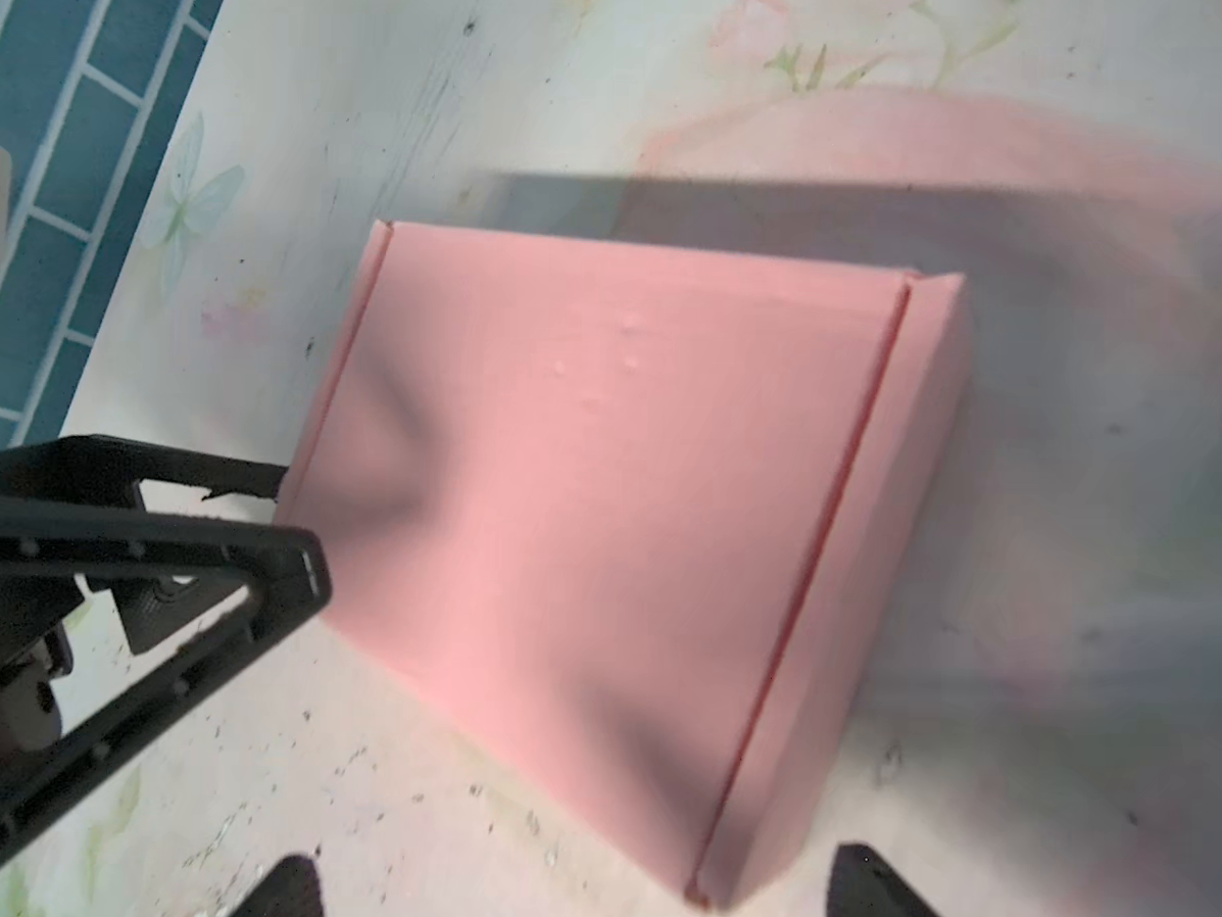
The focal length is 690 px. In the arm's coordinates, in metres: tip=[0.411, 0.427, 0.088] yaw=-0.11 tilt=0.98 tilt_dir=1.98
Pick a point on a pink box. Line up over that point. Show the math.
Pink box: pixel (621, 448)
Where the gripper would land: (659, 861)
Error right in the image ~ -0.004 m
Error up in the image ~ 0.070 m
Image right, in the arm's axes = (cos(yaw), sin(yaw)) = (cos(-0.11), sin(-0.11)) = (0.994, -0.110)
Image up, in the arm's axes = (-sin(yaw), cos(yaw)) = (0.110, 0.994)
Move = error right * image right + error up * image up = -0.004 * (0.994, -0.110) + 0.070 * (0.110, 0.994) = (0.004, 0.070) m
Target = tip + move = (0.411, 0.427) + (0.004, 0.070) = (0.415, 0.497) m
Distance to move = sqrt(0.004**2 + 0.070**2) = 0.070 m
Lined up already (within 0.02 m)? 0.070 >= 0.02, so no
